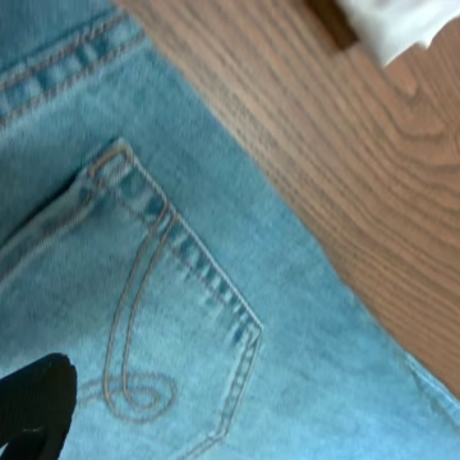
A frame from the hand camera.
Is the denim at [83, 231] to the left of the fingers?
yes
So, is the back pocket at [106, 289] currently left of my fingers?
yes
Picture the gripper moving 5 cm forward the way it points: would its fingertips end up past the back pocket at [106, 289]?
no
